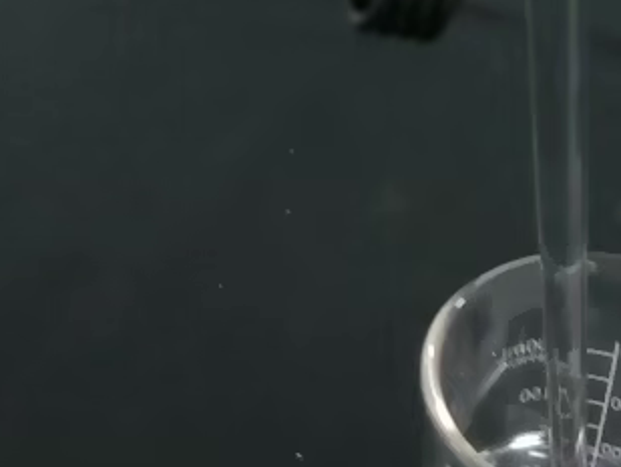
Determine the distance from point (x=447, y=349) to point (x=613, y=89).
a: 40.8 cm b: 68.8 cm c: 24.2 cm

c

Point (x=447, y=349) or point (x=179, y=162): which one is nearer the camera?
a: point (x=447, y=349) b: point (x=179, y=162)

a

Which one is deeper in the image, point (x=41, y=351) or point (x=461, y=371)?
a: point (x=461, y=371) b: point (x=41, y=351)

b

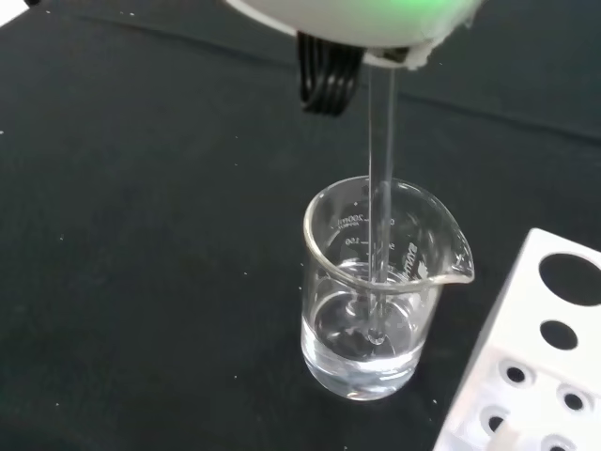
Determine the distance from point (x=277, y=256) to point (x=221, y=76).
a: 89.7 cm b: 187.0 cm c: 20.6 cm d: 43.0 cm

c

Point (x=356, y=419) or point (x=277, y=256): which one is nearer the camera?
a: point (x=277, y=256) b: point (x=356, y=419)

b

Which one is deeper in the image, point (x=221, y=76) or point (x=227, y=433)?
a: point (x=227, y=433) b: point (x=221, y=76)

b

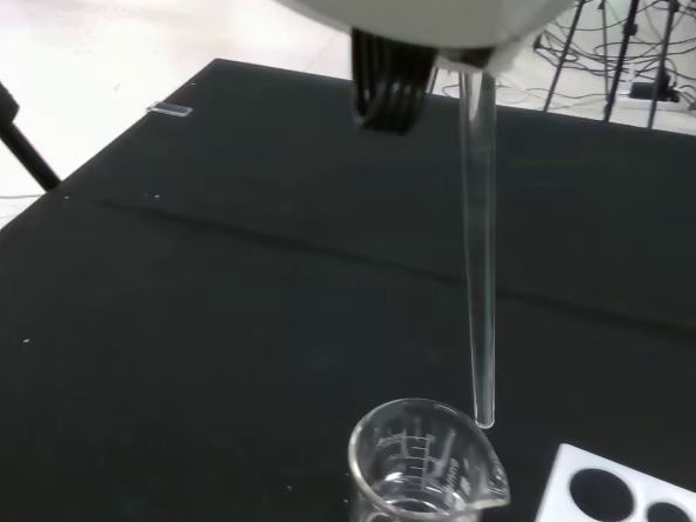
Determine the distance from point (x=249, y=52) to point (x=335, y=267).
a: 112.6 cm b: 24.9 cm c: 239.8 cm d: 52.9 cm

c

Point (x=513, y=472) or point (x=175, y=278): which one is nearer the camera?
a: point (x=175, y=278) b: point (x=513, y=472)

b

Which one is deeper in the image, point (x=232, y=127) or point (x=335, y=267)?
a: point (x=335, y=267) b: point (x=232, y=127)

b

